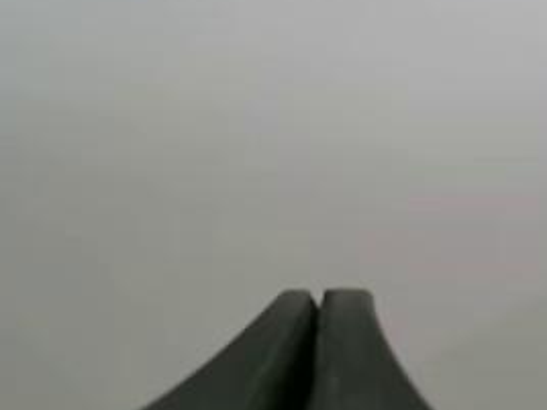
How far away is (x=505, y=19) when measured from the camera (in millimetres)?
471

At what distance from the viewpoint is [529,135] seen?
1.607 ft

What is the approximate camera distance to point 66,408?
563mm

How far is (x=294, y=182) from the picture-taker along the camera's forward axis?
0.510 m

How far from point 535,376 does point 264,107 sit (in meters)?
0.258

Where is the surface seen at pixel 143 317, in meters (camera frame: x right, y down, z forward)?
(-0.080, 0.070, 0.542)

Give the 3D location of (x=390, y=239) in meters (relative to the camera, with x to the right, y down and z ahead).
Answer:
(0.077, 0.022, 0.515)

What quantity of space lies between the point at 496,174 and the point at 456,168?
27mm

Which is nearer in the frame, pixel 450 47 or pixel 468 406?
pixel 450 47

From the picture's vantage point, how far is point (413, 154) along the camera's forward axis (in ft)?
1.637

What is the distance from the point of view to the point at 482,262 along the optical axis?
51.5 centimetres

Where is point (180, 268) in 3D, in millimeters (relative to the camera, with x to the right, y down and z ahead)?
(-57, 39, 531)

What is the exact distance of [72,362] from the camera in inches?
21.79

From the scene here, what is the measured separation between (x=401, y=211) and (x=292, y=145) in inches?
3.20

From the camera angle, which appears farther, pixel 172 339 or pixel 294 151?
pixel 172 339

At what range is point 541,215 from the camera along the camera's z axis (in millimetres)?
503

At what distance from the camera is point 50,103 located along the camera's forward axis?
0.509 m

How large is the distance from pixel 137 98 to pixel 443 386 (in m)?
0.276

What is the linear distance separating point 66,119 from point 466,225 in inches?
10.21

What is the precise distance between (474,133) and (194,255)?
195 millimetres
